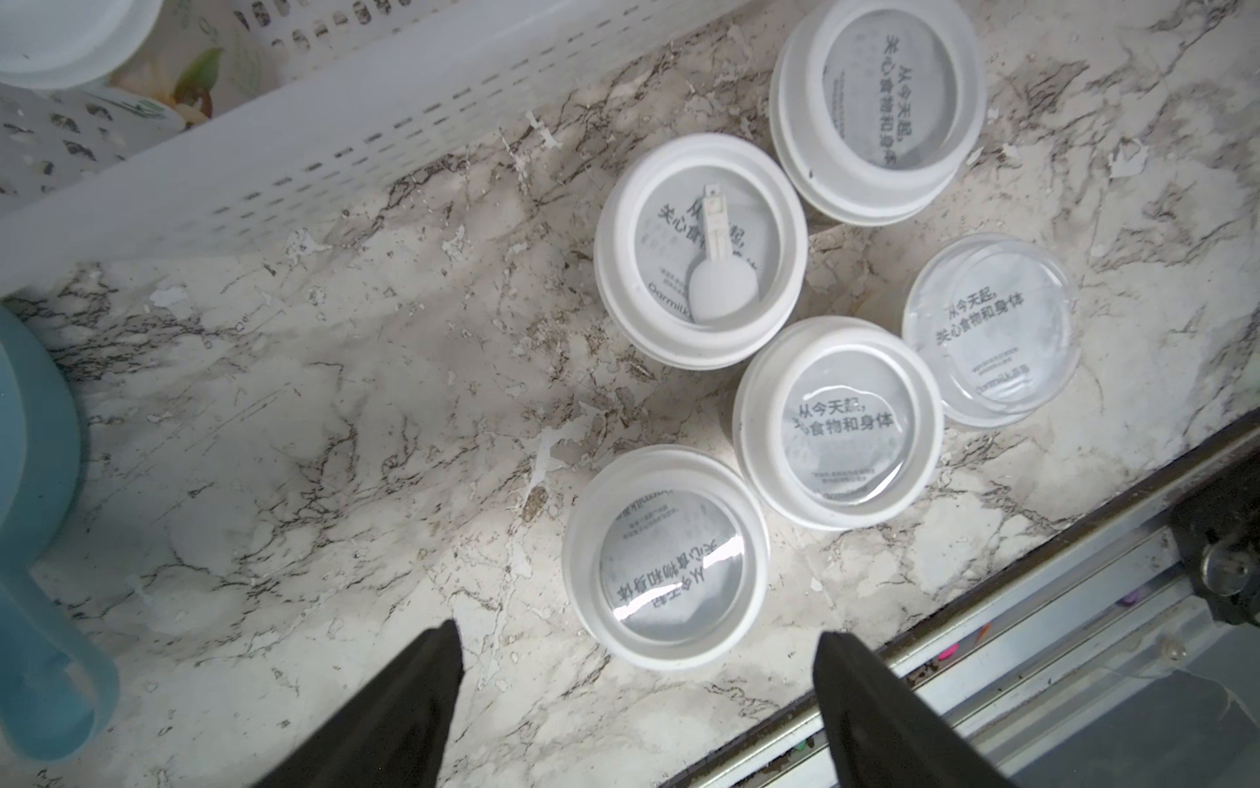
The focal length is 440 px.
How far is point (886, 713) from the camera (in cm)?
6.9
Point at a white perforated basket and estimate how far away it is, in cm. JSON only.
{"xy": [404, 77], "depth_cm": 10.4}
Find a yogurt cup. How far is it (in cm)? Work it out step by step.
Position in the image: (837, 428)
Opposite edges: (790, 519), (884, 330)
Apparent span = sqrt((884 - 790)^2 + (519 - 330)^2) = 211 px
Real span: about 6.6 cm
Depth = focal length * real span / apparent span = 440 * 6.6 / 211 = 13.8 cm
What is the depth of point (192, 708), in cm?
20.2
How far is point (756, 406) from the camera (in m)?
0.144
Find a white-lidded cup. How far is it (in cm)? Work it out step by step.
Position in the image: (877, 86)
Opposite edges: (769, 112), (984, 112)
Apparent span = 984 - 769 = 215 px
Real span: about 6.9 cm
Depth = focal length * real span / apparent span = 440 * 6.9 / 215 = 14.1 cm
